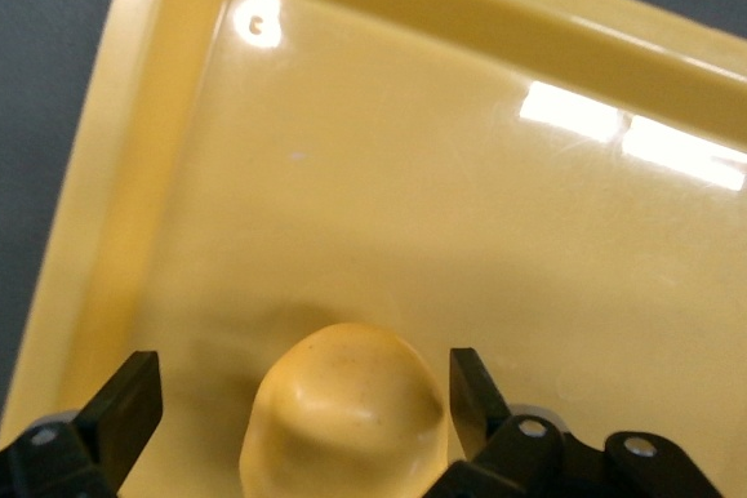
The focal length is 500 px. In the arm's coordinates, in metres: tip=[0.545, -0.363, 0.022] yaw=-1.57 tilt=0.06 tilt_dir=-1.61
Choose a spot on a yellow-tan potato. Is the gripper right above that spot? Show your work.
Yellow-tan potato: pixel (347, 408)
Where the gripper would land: (306, 382)
Offset right in the picture ≈ 0.013 m
Offset up in the picture ≈ -0.004 m
Picture right, in the arm's axes = (cos(yaw), sin(yaw)) = (cos(-1.57), sin(-1.57)) = (0.001, -1.000)
Picture up, in the arm's axes = (-sin(yaw), cos(yaw)) = (1.000, 0.001)
Move = offset right × picture right + offset up × picture up = 0.013 × (0.001, -1.000) + (-0.004) × (1.000, 0.001) = (-0.004, -0.013) m
Goal = tip + move = (0.545, -0.363) + (-0.004, -0.013) = (0.541, -0.376) m
Distance to move = √((-0.004)² + (-0.013)²) = 0.014 m
Lined up (within 0.02 m)? 0.014 < 0.02, so yes
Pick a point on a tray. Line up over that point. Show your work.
Tray: pixel (438, 164)
Where the gripper would land: (306, 382)
Offset right in the picture ≈ 0.050 m
Offset up in the picture ≈ 0.071 m
Picture right, in the arm's axes = (cos(yaw), sin(yaw)) = (cos(-1.57), sin(-1.57)) = (0.001, -1.000)
Picture up, in the arm's axes = (-sin(yaw), cos(yaw)) = (1.000, 0.001)
Move = offset right × picture right + offset up × picture up = 0.050 × (0.001, -1.000) + 0.071 × (1.000, 0.001) = (0.071, -0.050) m
Goal = tip + move = (0.545, -0.363) + (0.071, -0.050) = (0.616, -0.413) m
Distance to move = √(0.071² + (-0.050)²) = 0.087 m
Lined up before moving (within 0.02 m)? 0.087 ≥ 0.02, so no
